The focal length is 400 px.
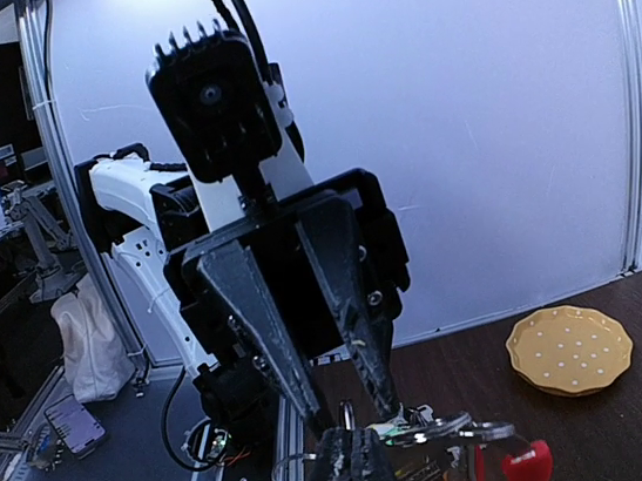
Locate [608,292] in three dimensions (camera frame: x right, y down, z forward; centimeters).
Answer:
(52.5, 10.0, 59.4)

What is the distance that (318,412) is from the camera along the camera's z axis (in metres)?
0.108

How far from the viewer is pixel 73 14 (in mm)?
483

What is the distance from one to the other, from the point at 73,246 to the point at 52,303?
208 millimetres

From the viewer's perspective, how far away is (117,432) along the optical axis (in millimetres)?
556

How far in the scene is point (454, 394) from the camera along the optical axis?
20.02 inches

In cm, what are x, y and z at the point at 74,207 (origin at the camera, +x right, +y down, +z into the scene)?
(-42.0, -5.4, 58.9)

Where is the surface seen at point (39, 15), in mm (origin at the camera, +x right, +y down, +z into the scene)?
(-469, -361, 469)

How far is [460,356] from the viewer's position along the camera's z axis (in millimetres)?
576

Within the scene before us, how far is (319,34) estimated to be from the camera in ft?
1.718

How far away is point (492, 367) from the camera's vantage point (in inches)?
21.01

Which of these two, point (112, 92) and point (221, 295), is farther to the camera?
point (112, 92)

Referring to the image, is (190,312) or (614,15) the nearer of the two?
(190,312)

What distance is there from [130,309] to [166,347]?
0.330 feet

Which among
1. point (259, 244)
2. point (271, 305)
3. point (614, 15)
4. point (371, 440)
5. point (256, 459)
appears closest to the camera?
point (371, 440)

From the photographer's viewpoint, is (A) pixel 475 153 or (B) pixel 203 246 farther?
(A) pixel 475 153

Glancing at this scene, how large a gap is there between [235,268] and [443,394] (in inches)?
18.61

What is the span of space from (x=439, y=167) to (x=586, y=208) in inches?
12.50

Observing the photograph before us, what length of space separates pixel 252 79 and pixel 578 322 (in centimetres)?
63.1

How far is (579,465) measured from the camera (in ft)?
1.112

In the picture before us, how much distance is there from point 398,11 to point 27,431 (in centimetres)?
98.6

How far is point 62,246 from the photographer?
107.4cm

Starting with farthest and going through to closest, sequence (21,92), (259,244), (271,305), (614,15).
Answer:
1. (21,92)
2. (614,15)
3. (259,244)
4. (271,305)
